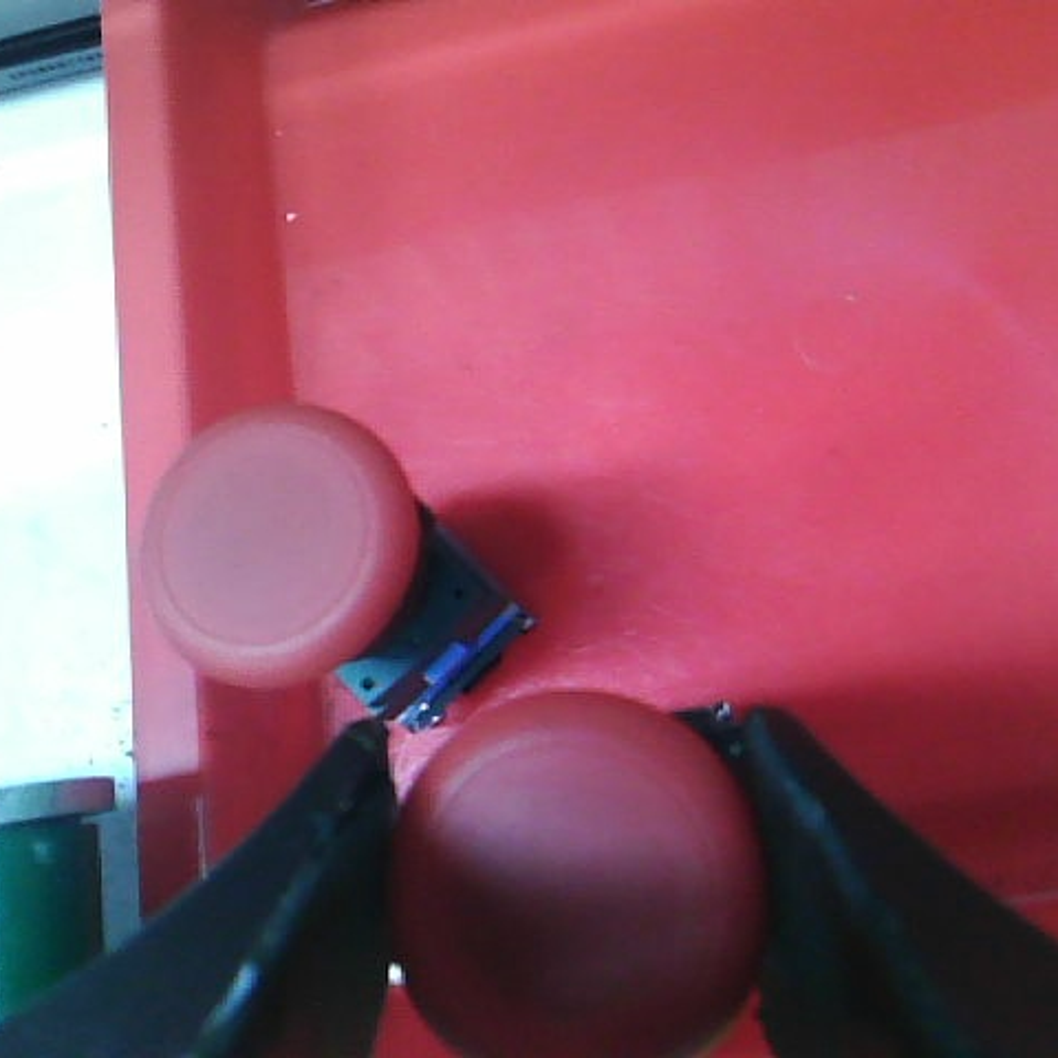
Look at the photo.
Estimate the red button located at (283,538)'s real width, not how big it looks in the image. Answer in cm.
It measures about 3.7 centimeters.
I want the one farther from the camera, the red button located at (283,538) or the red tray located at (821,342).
Farther: the red tray
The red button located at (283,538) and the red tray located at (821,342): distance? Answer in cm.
The distance is about 12.2 centimeters.
